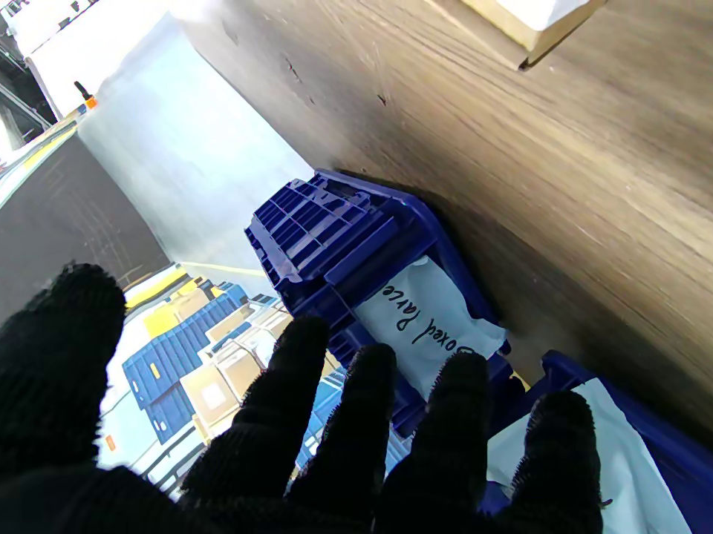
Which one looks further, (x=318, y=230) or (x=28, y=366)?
(x=318, y=230)

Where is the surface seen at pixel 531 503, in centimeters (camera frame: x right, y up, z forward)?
(4.0, -5.5, 9.4)

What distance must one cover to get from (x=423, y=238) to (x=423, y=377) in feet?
0.45

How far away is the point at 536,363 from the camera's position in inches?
15.59

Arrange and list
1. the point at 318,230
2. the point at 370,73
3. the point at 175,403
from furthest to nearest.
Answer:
the point at 175,403 > the point at 318,230 > the point at 370,73

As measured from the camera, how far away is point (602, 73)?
0.14 m

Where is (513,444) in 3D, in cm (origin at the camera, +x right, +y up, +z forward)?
(10.2, -11.6, 26.9)

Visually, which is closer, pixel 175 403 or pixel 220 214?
pixel 175 403

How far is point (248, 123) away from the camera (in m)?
0.83

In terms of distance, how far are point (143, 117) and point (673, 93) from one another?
995mm

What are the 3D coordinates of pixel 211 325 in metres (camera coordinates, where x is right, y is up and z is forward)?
(-0.239, -0.097, 0.652)

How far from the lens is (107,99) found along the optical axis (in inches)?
36.59

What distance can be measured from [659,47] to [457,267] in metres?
0.23

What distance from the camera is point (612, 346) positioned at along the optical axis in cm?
25.5

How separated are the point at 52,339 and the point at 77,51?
14.228 feet

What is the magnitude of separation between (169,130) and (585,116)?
89.3cm

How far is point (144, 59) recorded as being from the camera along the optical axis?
0.93 meters

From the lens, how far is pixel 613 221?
0.18 meters

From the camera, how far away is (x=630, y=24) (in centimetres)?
12.2

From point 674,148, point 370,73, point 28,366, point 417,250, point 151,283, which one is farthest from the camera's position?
point 151,283

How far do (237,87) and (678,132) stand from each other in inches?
31.15

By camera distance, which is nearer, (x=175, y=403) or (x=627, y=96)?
(x=627, y=96)

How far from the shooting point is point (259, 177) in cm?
78.4
